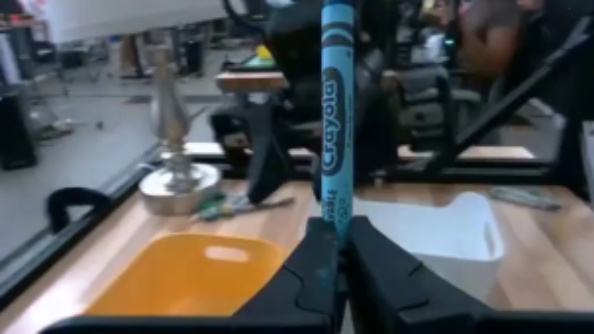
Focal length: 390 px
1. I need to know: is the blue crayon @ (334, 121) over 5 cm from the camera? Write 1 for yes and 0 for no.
1
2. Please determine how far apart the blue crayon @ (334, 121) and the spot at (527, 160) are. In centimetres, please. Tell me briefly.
It comes to 70.4 cm.
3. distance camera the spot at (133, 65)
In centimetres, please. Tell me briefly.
It's 573.0 cm away.
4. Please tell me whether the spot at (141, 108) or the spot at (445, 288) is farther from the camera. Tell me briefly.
The spot at (141, 108) is farther.
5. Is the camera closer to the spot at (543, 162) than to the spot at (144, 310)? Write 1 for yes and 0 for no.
0
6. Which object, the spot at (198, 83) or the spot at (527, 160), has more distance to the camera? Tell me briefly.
Farther: the spot at (198, 83)
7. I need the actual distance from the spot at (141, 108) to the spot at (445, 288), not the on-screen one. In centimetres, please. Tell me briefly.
Best guess: 487.7 cm.
